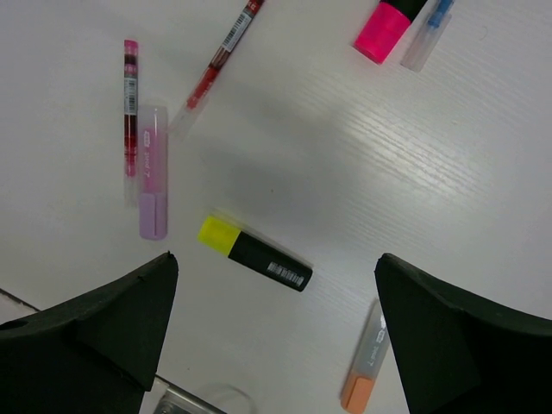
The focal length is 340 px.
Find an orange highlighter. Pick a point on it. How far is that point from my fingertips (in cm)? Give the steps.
Where the fingertips would meet: at (275, 260), depth ≈ 14.9 cm
Orange highlighter: at (366, 361), depth ≈ 31.1 cm
Forward = object depth − fingertip depth = 31.1 − 14.9 = 16.2 cm
Right of the fingertips ≈ 8.1 cm
Down from the fingertips ≈ 11.8 cm
Total distance = √(forward² + right² + down²) = √(16.2² + 8.1² + 11.8²) = 21.6 cm
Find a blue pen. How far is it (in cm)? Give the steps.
Location: (429, 30)
Opposite edges: (420, 28), (438, 39)
Apparent span = √((438 − 420)² + (39 − 28)²) = 21 px
Real span ≈ 1.6 cm
Depth = focal length × real span ÷ apparent span = 340 × 1.6 ÷ 21 = 25.9 cm
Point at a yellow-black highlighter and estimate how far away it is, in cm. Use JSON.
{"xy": [253, 254], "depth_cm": 29.6}
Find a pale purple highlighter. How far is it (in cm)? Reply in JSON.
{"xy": [153, 185], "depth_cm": 29.4}
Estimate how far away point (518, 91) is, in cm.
25.0
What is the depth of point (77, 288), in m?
0.34
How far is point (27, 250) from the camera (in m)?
0.34
